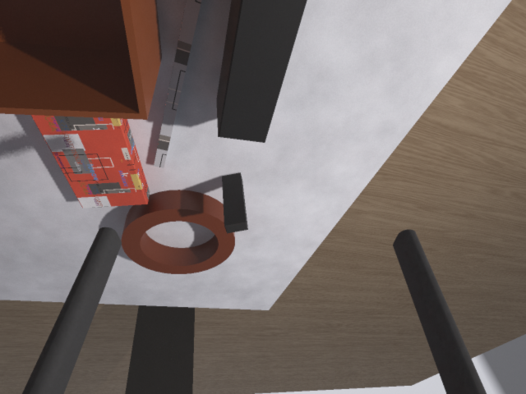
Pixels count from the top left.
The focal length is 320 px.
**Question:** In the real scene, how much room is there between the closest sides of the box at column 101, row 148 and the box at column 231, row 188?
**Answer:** 2.6 in

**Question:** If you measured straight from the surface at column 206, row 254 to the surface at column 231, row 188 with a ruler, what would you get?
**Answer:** 4.1 in

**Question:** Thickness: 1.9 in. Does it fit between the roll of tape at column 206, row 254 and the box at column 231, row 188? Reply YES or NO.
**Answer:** NO

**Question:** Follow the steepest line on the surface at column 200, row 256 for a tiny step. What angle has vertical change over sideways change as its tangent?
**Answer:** 90 degrees

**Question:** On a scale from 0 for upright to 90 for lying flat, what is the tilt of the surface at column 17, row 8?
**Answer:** 90 degrees

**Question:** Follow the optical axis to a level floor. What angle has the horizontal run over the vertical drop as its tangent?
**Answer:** 47 degrees

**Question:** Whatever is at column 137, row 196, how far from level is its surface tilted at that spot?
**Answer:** 0 degrees

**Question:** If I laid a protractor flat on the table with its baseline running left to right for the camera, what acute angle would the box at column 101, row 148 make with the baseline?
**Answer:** 88 degrees

